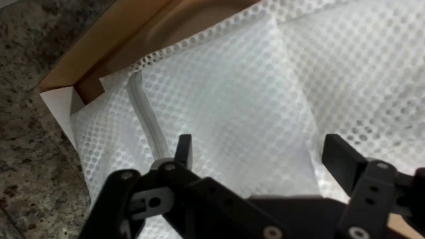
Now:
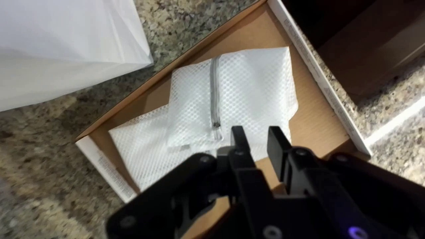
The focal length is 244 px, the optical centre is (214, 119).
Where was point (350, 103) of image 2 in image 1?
out of view
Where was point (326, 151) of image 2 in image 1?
out of view
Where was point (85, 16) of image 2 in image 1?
out of view
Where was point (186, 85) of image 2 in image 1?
out of view
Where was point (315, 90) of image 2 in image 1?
out of view
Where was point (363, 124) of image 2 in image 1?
out of view
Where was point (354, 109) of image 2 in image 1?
out of view
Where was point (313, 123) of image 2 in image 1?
out of view
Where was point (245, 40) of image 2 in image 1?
out of view
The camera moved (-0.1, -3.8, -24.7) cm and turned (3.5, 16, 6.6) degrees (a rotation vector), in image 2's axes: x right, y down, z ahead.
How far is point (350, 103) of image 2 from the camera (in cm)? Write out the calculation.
Same point in image 1: out of view, so can't triangulate
Depth: about 45.9 cm
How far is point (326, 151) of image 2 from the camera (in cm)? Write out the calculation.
Same point in image 1: out of view, so can't triangulate
Depth: about 46.2 cm
